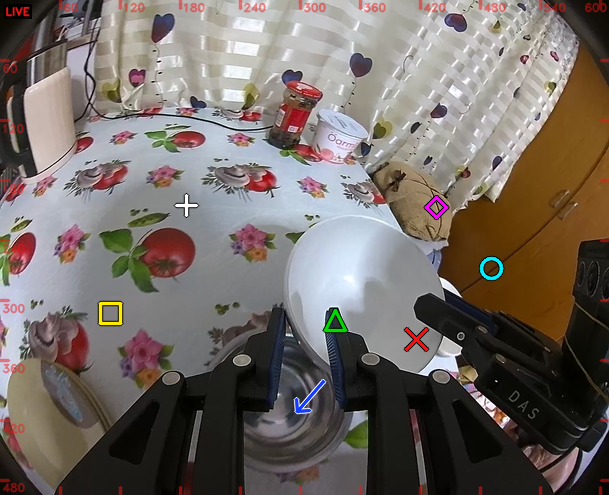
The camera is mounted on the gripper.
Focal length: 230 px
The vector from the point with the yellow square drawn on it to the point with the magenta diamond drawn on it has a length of 77.7 cm.
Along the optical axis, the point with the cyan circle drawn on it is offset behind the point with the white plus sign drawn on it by 45.3 cm.
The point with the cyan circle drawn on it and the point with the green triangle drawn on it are 97.7 cm apart.
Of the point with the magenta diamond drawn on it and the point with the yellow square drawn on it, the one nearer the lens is the point with the yellow square drawn on it.
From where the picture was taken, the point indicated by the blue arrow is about 19.0 cm away.
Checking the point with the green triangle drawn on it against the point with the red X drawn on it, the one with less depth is the point with the green triangle drawn on it.
